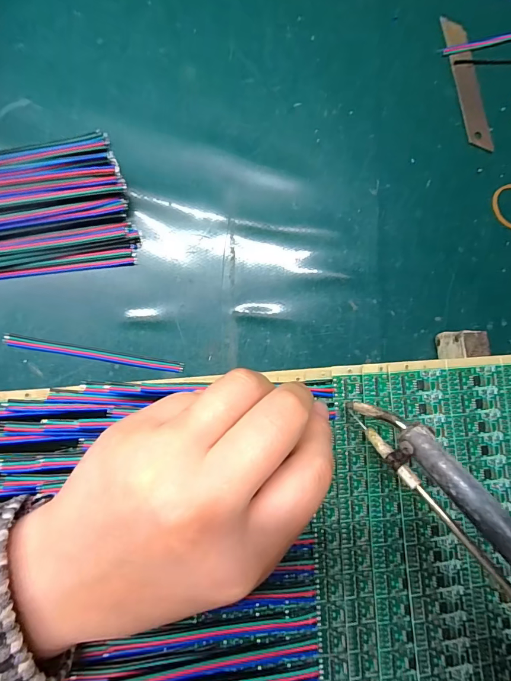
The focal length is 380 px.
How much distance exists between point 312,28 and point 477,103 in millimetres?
129

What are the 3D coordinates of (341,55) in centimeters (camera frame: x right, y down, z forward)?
(5.9, -19.6, 26.0)

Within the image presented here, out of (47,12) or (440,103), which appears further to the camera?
(440,103)

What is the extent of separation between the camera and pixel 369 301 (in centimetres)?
24.8

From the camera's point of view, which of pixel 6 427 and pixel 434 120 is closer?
pixel 6 427

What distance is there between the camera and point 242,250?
237 mm

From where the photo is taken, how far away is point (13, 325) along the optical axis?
21.4cm

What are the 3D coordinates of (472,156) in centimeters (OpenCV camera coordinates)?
(15.4, -13.1, 26.8)

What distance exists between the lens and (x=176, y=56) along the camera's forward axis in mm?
243

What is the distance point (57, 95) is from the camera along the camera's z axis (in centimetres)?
23.0

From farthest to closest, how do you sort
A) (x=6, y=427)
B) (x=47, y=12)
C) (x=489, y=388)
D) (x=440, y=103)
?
(x=440, y=103), (x=47, y=12), (x=489, y=388), (x=6, y=427)

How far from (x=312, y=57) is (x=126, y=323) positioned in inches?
8.55

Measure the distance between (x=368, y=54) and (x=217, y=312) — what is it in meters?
0.210

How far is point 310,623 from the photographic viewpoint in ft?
0.604

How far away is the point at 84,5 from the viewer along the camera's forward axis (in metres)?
0.235

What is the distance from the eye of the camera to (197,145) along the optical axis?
240mm

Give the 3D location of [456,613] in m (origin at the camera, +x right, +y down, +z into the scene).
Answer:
(0.099, 0.134, 0.186)

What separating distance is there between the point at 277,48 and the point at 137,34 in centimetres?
9.1

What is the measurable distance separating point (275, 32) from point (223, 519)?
0.296m

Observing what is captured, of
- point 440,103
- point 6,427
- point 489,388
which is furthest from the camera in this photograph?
point 440,103

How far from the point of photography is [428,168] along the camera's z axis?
262 mm

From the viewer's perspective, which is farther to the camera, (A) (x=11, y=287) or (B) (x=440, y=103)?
(B) (x=440, y=103)

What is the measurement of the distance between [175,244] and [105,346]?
74 millimetres
